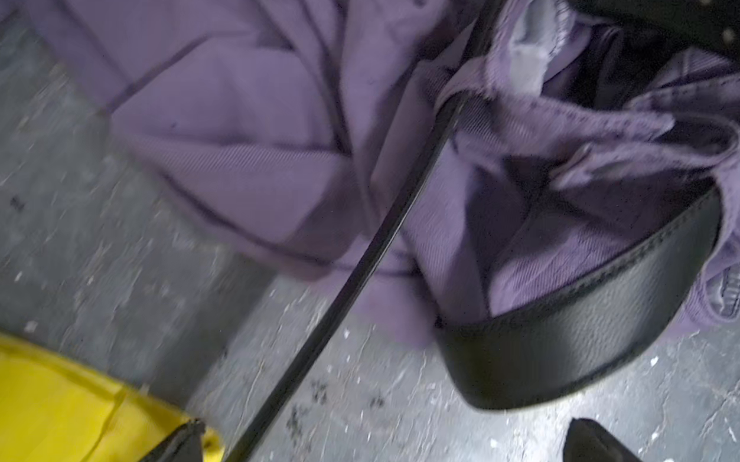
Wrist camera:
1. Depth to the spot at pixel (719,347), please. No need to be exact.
Around 238 millimetres.
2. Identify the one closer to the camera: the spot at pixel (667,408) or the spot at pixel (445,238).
The spot at pixel (445,238).
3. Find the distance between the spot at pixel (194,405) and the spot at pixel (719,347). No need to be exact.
Around 314 millimetres.
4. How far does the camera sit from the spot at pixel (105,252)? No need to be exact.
Around 228 millimetres.
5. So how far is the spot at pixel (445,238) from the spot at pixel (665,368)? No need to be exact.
Around 170 millimetres.
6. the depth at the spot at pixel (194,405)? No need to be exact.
Around 219 millimetres.
